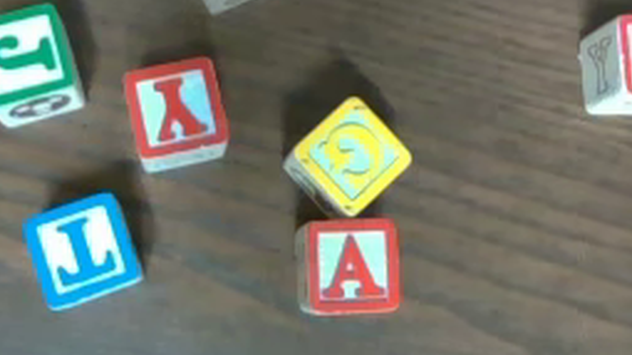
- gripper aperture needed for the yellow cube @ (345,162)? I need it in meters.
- About 0.033 meters, judging by the image.
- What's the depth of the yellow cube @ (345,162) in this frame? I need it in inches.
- Around 10.6 inches.
